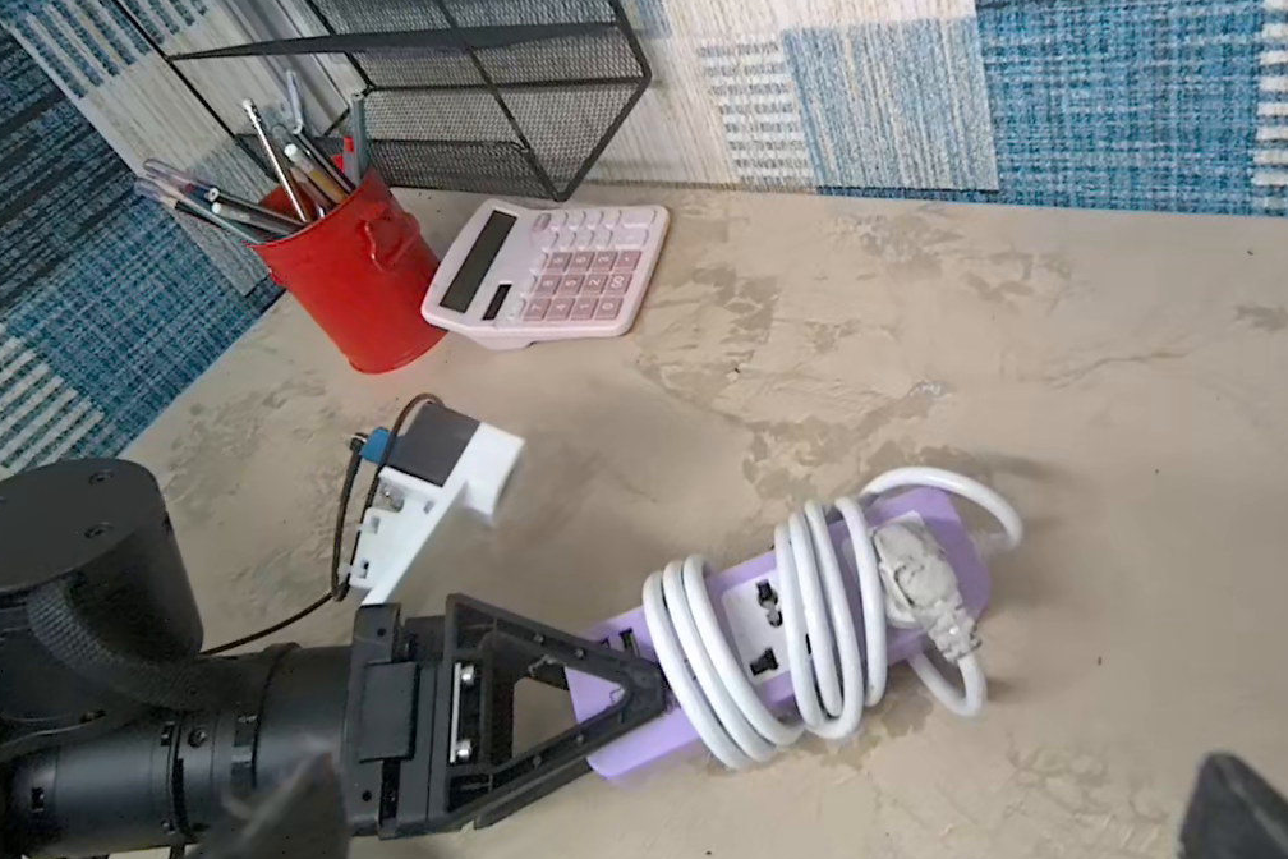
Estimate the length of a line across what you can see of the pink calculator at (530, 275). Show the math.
Real size ≈ 15.1 cm
Opposite edges: (437, 272), (647, 280)
Size in the image = √((647 - 437)² + (280 - 272)²) = 210 px
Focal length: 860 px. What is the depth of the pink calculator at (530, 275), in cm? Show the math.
Distance = focal length · real size / size in the image = 860 · 15.1 / 210 = 61.8 cm
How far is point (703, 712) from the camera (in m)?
0.304
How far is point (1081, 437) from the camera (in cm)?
40.2
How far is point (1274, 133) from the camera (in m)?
0.452
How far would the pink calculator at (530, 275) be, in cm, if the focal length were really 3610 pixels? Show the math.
Distance = focal length · real size / size in the image = 3610 · 15.1 / 210 = 259.6 cm
